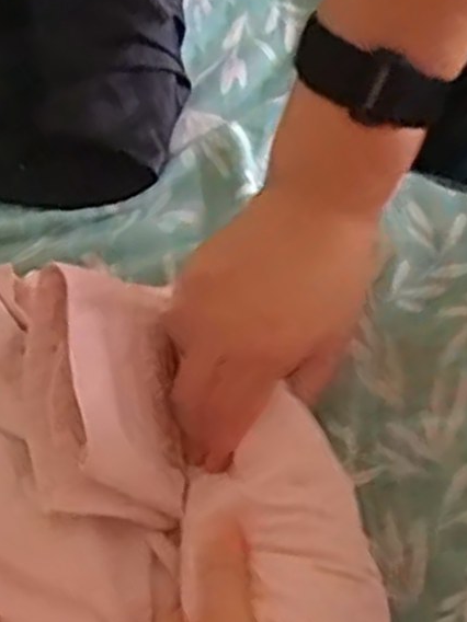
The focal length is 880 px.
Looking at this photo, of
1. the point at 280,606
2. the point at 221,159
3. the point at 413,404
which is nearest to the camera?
the point at 280,606

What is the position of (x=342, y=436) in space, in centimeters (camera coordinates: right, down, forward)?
(5.6, 6.5, 45.5)

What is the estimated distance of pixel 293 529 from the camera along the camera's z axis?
1.265 feet

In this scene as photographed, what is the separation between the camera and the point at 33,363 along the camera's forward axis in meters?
0.416

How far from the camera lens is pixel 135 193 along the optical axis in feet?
1.658

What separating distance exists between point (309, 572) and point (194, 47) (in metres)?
0.334

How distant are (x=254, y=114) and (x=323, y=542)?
10.04 inches

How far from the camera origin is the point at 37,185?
0.514 meters

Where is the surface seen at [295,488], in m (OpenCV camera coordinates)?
(0.028, 0.080, 0.392)

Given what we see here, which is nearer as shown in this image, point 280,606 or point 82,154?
point 280,606

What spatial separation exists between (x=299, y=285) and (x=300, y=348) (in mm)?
28

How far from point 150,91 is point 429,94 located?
18.5cm

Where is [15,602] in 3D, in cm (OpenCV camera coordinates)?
(-9.5, 12.8, 36.7)

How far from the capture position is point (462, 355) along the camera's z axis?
478 mm

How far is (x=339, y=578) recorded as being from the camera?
379mm

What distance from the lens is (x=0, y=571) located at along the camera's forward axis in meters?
0.369

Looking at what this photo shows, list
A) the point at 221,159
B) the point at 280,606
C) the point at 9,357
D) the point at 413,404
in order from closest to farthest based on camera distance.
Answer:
1. the point at 280,606
2. the point at 9,357
3. the point at 413,404
4. the point at 221,159

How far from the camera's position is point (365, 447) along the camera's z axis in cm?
45.4

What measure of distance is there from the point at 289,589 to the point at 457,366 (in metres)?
0.163

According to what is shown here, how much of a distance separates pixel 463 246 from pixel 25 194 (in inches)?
9.87

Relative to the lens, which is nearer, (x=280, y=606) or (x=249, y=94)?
(x=280, y=606)

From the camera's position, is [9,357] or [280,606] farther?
[9,357]

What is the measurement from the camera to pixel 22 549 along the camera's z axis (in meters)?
0.375
